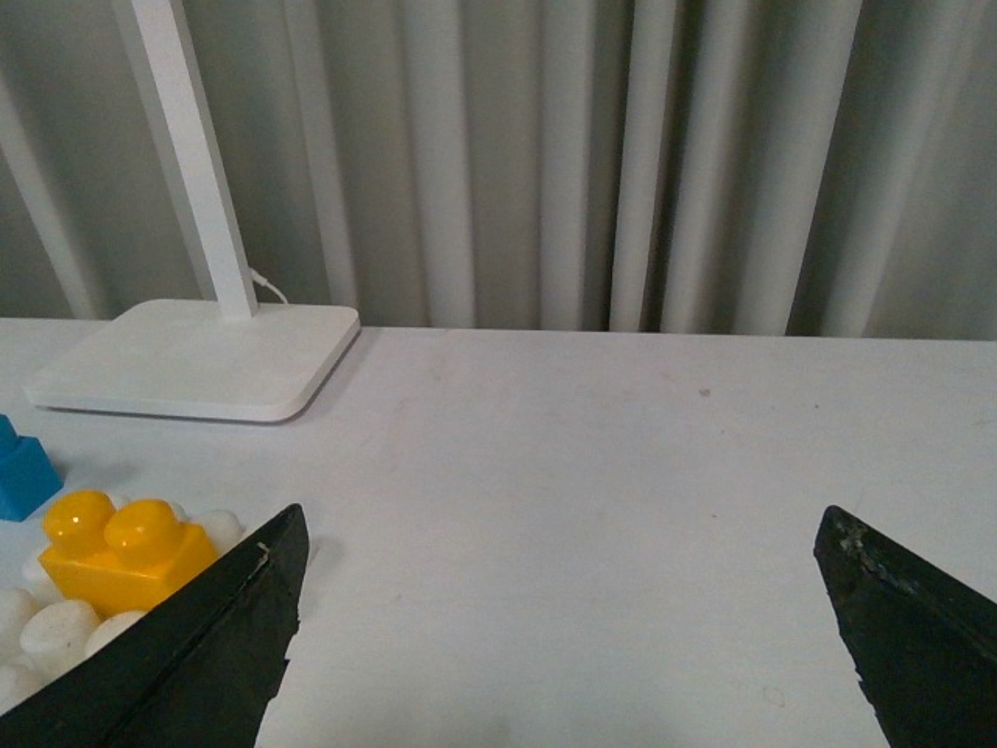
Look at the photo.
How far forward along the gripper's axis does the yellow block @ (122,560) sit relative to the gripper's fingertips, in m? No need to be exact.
0.11 meters
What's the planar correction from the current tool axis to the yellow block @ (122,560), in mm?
164 millimeters to the left / 121 millimeters down
